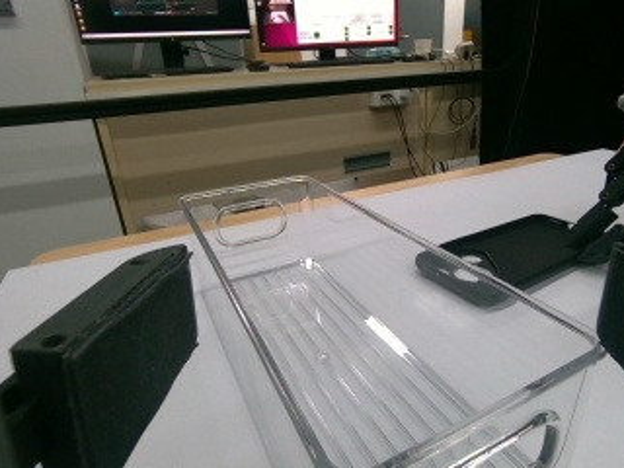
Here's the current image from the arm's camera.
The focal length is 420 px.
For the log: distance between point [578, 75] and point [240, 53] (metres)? The distance separating point [578, 75] and point [240, 53] is roughly 1.39 metres.
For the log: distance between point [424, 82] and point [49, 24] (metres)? The distance separating point [424, 82] and point [49, 24] is roughly 1.03 metres.
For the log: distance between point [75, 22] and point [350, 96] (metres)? The distance separating point [75, 22] and point [350, 96] is roughly 0.97 metres.
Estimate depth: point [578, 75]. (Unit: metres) From where the picture was taken, point [578, 75] is about 1.37 metres away.
